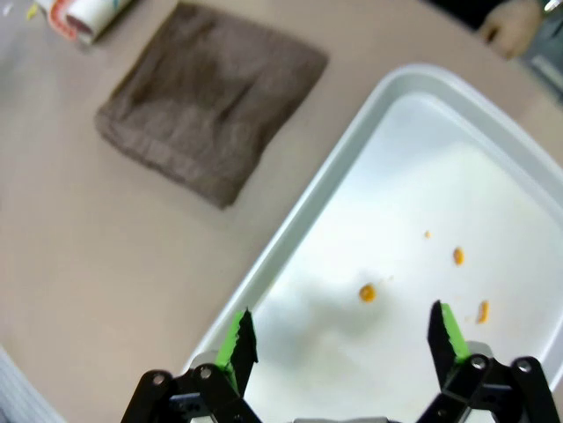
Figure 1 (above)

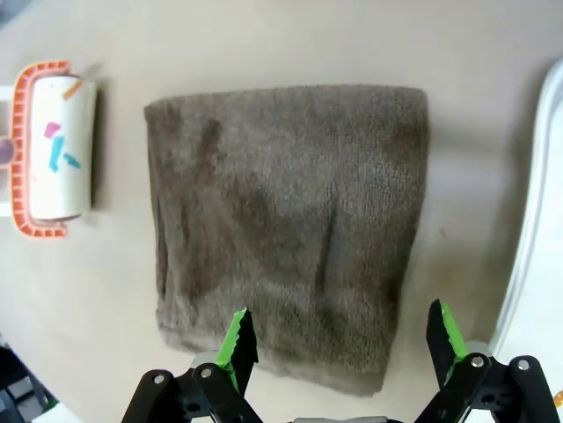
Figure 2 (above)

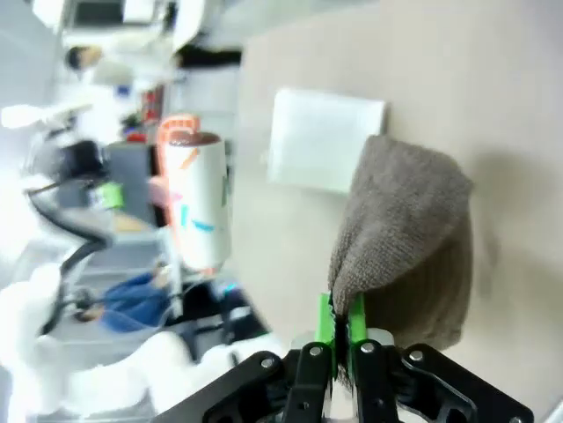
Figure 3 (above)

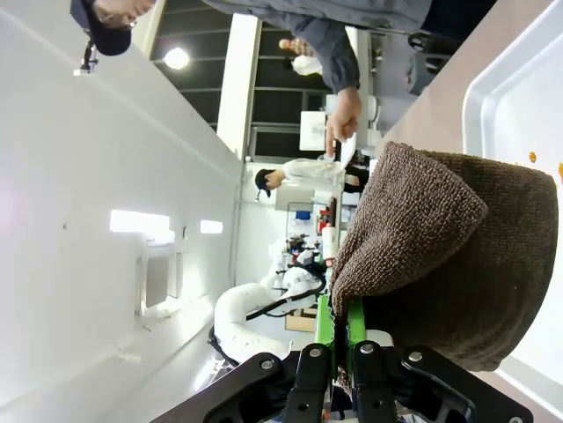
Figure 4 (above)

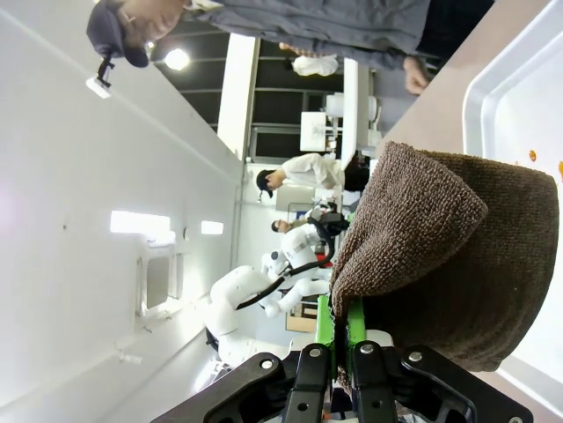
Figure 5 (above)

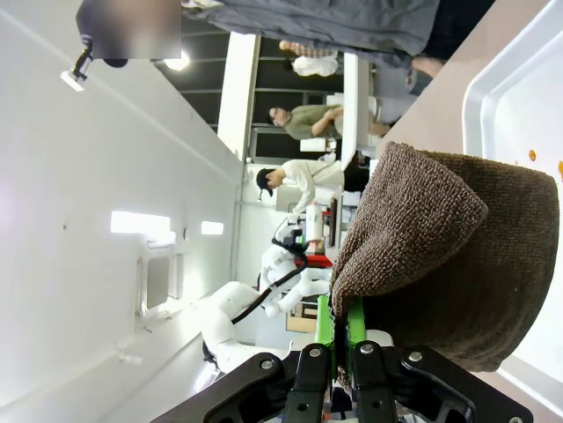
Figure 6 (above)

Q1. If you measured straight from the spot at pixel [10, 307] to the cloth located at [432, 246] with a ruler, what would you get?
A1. 78.7 inches

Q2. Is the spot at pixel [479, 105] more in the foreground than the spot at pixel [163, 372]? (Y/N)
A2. Y

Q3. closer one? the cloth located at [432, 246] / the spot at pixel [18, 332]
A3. the cloth located at [432, 246]

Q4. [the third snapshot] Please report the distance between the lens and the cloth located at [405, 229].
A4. 4.7 inches

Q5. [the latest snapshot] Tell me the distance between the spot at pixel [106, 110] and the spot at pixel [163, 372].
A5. 107.6 inches

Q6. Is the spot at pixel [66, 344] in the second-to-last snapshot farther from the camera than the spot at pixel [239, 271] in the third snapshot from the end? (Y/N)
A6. N

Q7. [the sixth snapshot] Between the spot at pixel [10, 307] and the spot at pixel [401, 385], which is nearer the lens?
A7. the spot at pixel [401, 385]

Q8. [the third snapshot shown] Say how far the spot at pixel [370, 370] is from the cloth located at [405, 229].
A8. 2.2 inches

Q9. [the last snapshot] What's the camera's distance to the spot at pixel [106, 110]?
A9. 86.4 inches

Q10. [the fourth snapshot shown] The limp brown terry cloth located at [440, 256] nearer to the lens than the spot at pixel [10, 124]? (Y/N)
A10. Y

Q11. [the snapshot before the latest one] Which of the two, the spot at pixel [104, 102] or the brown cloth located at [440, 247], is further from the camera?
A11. the spot at pixel [104, 102]

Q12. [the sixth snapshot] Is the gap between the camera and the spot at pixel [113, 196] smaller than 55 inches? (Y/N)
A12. N

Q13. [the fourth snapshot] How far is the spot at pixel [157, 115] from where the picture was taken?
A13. 120.2 inches

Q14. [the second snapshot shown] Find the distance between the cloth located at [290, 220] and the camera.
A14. 6.2 inches

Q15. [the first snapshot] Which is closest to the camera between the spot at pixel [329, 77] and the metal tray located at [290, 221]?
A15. the metal tray located at [290, 221]

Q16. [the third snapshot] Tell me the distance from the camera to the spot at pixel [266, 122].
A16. 23.1 inches

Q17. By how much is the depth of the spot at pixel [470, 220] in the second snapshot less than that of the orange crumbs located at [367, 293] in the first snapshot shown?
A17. 3.7 inches

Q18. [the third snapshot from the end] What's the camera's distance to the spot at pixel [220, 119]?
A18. 228.1 inches

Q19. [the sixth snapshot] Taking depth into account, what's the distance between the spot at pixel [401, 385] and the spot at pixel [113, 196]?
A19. 106.3 inches

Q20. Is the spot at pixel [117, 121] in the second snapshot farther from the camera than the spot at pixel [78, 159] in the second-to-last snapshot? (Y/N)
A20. N

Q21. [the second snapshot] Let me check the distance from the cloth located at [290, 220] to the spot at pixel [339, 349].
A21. 2.7 inches

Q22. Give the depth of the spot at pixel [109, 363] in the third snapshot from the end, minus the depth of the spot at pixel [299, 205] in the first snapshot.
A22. 79.7 inches

